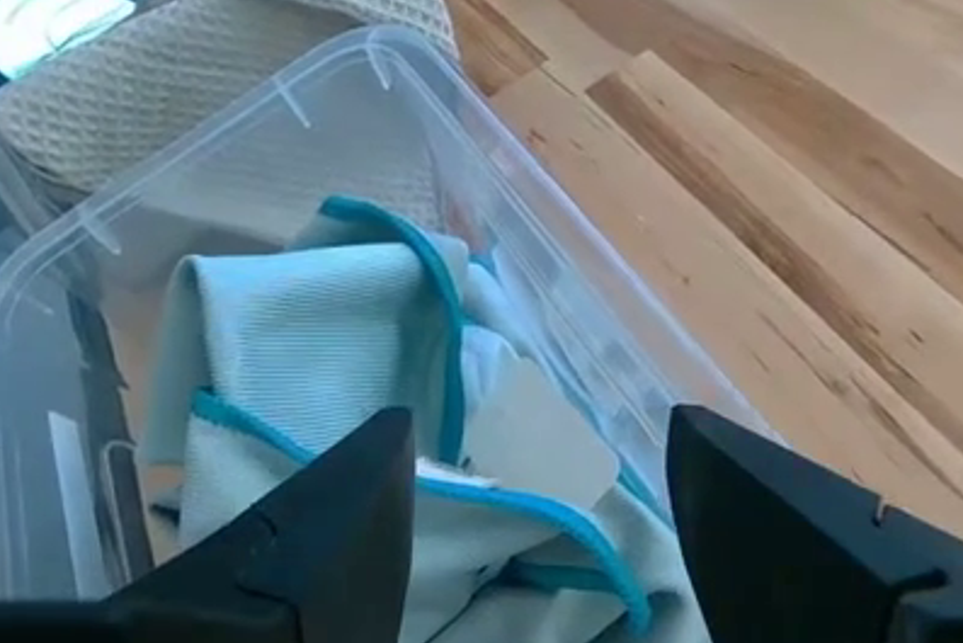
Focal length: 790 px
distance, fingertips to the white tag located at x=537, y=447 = 116 millimetres
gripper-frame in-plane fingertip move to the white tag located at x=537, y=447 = right by 5 millimetres and down by 60 millimetres
